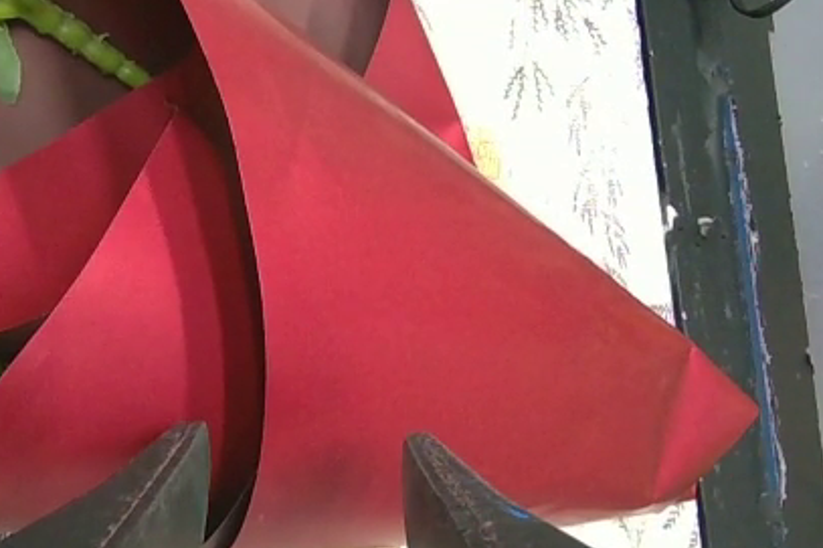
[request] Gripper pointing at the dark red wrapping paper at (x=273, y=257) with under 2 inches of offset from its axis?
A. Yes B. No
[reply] A. Yes
